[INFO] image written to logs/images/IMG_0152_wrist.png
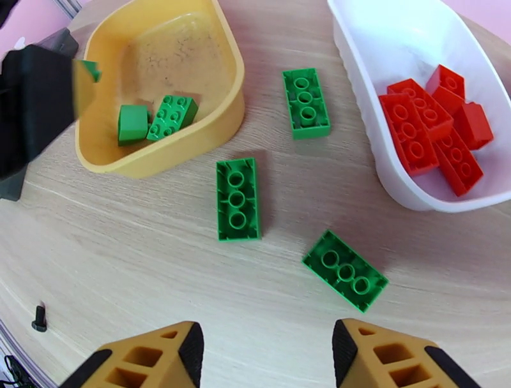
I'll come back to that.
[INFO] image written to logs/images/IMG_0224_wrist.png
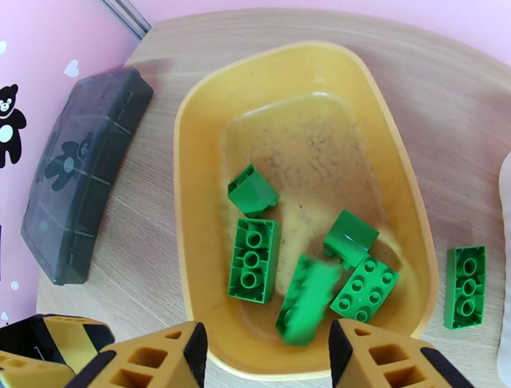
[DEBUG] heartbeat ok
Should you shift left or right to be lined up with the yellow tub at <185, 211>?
Left
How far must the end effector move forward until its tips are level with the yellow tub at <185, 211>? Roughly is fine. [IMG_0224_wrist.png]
11 cm
